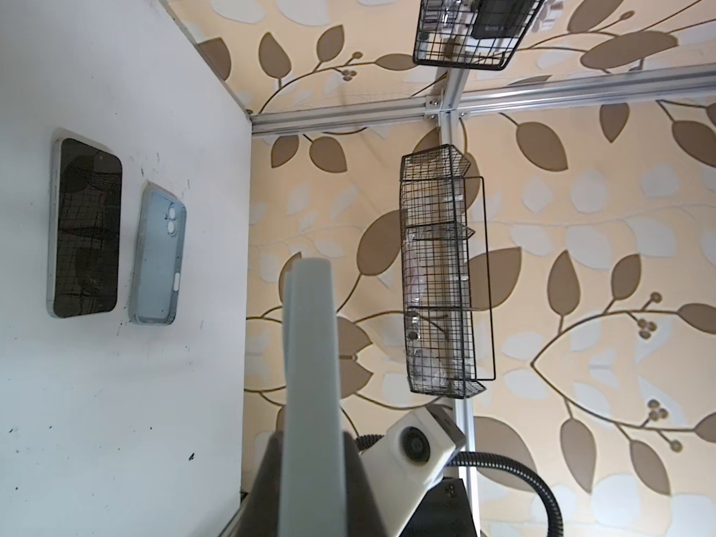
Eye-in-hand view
please estimate depth for the pale blue shell at <158, 257>
[metres] About 0.411 m
Is the point at <346, 445> less than 0.049 m from the camera? No
Need to know if the point at <353, 444> is further from the camera than the point at <505, 413>. No
Work out how far the point at <480, 223> is from the pale blue shell at <158, 257>. [metres] About 0.578 m
